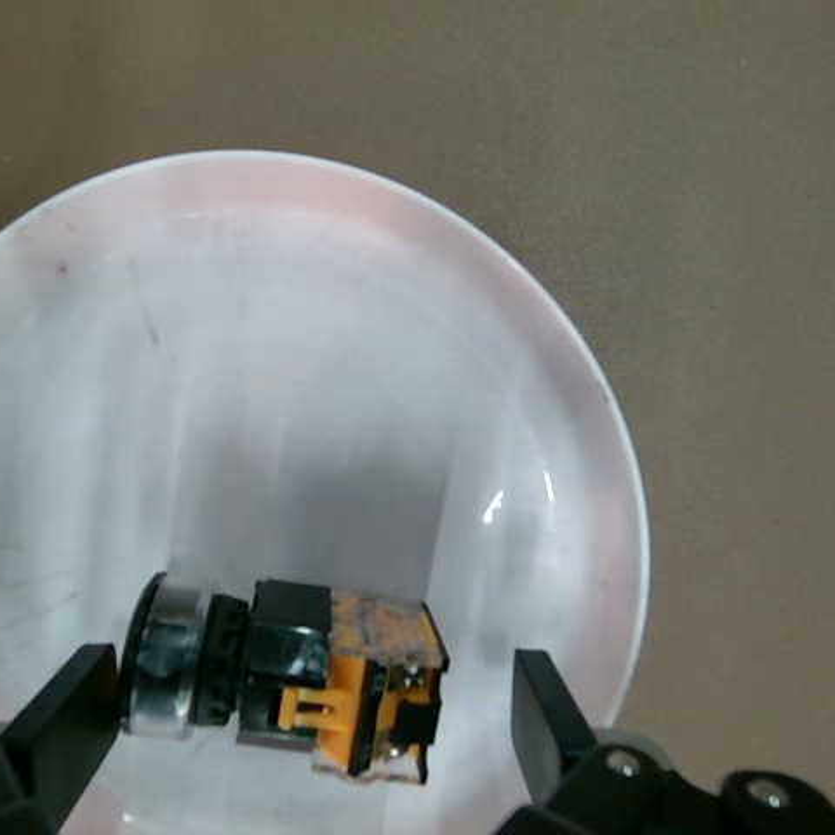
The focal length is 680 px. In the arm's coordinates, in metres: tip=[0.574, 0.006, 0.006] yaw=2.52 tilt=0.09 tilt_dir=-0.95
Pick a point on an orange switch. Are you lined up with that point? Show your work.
Orange switch: pixel (345, 688)
Where the gripper would land: (321, 665)
Offset right in the picture: about 0.009 m
Offset up in the picture: about 0.006 m (measured parallel to the ground, though from here the point appears below the landing spot)
Picture right, in the arm's axes = (cos(yaw), sin(yaw)) = (cos(2.52), sin(2.52)) = (-0.813, 0.582)
Picture up, in the arm's axes = (-sin(yaw), cos(yaw)) = (-0.582, -0.813)
Move = offset right * picture right + offset up * picture up = 0.009 * (-0.813, 0.582) + 0.006 * (-0.582, -0.813) = (-0.011, 0.000) m
Target = tip + move = (0.574, 0.006) + (-0.011, 0.000) = (0.563, 0.006) m
Length of the move = sqrt((-0.011)^2 + 0.000^2) = 0.011 m
Lined up (within 0.02 m)? 0.011 < 0.02, so yes
